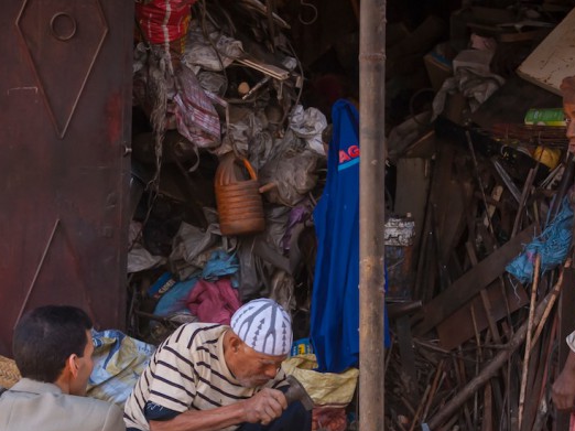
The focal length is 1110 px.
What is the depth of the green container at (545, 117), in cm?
658.2
